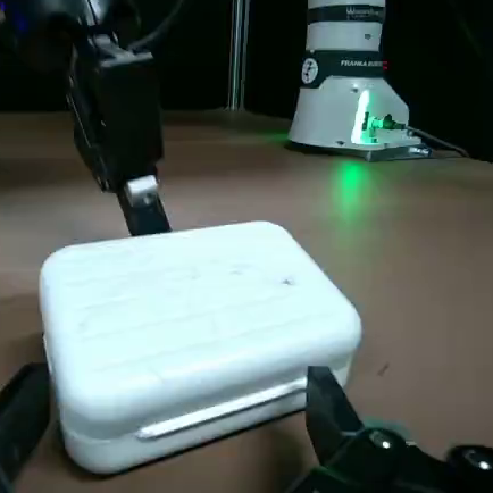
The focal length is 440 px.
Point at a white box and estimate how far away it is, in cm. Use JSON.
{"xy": [184, 336], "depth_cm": 13.8}
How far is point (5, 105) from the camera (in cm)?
110.2
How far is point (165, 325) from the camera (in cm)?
14.0
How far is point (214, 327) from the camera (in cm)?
14.2
